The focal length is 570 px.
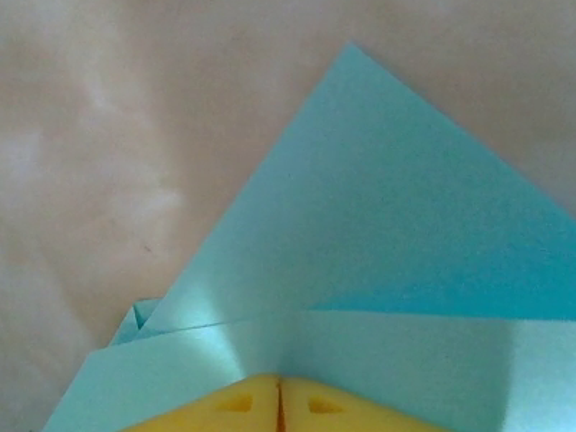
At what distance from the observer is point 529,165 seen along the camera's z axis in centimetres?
7.5

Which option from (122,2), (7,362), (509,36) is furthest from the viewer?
(7,362)

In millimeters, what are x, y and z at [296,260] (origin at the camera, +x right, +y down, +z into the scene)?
(1, 7, 87)

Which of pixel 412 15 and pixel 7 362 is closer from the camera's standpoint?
pixel 412 15

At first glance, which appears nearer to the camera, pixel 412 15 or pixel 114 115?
pixel 412 15

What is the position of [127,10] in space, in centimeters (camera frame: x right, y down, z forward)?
(-2.7, -3.5, 9.3)

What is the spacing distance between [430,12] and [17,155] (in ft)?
0.26

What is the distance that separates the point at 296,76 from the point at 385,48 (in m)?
0.01

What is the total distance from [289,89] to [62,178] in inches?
1.90

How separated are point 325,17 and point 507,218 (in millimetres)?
38

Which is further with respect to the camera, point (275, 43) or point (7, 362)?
point (7, 362)

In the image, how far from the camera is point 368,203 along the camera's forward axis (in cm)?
8.2

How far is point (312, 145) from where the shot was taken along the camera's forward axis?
0.08 metres

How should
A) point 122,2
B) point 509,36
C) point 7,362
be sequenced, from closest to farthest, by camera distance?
point 509,36 < point 122,2 < point 7,362

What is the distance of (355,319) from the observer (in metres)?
0.09

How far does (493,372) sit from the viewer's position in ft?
0.26

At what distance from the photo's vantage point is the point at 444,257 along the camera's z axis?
7.9 cm

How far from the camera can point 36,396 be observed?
0.12 metres

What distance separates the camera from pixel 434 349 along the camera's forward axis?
0.08m

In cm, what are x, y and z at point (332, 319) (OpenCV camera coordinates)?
(0.7, 1.6, 8.6)

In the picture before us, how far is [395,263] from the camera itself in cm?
8.2

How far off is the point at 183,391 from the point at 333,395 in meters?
0.03
